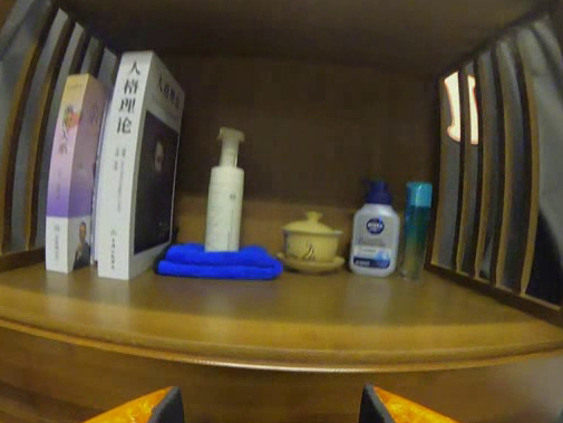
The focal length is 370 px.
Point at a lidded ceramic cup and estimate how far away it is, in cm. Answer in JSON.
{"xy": [313, 242], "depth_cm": 43.1}
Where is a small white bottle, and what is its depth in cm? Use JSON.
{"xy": [374, 232], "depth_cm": 45.3}
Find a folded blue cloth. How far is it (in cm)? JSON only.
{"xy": [219, 260], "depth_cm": 38.4}
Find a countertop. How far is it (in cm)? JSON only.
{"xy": [251, 311], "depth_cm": 27.5}
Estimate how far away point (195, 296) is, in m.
0.304
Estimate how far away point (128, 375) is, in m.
0.190
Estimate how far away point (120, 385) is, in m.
0.190
